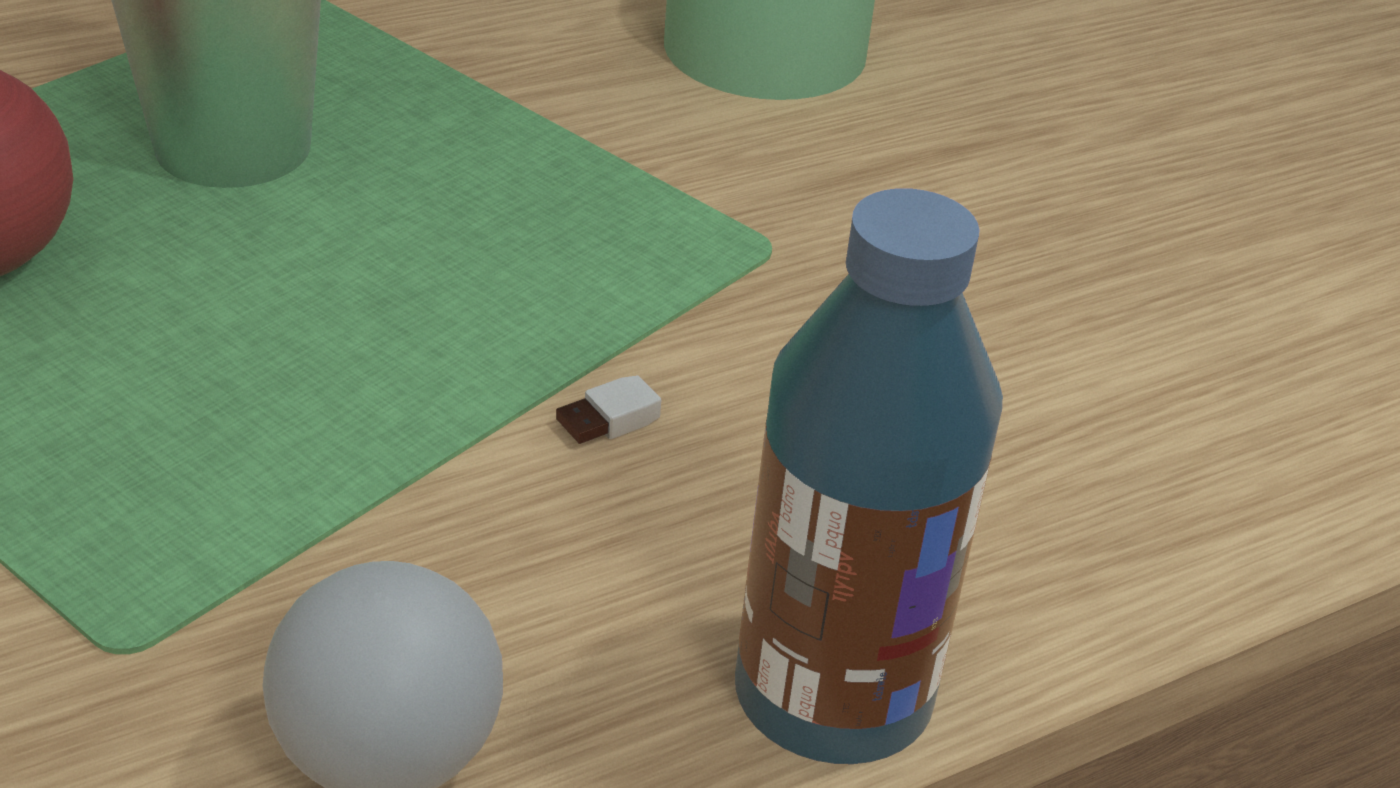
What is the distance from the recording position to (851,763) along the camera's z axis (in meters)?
0.508

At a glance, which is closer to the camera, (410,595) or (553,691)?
(410,595)

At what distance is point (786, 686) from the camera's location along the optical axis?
0.496 m

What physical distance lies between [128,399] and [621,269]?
0.183m

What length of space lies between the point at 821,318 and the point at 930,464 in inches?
1.74

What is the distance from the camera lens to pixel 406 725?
1.479 ft

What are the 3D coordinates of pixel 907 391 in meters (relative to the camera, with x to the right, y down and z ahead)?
(0.049, -0.001, 0.434)

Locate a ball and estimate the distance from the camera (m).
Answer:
(383, 678), 0.449 m

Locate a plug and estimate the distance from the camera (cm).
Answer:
(611, 410), 60.4 cm

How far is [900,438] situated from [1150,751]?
129.8 cm

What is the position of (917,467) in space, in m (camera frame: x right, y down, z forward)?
(0.052, 0.018, 0.440)

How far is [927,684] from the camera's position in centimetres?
50.1

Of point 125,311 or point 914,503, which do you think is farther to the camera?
point 125,311

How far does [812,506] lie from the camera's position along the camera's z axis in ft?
1.493

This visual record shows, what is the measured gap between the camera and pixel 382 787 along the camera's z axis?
1.509 ft

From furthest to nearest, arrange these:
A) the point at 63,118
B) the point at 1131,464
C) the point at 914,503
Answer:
1. the point at 63,118
2. the point at 1131,464
3. the point at 914,503

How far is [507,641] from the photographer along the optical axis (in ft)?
1.754

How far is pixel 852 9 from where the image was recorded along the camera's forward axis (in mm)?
779

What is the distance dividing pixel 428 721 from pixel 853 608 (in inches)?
4.37
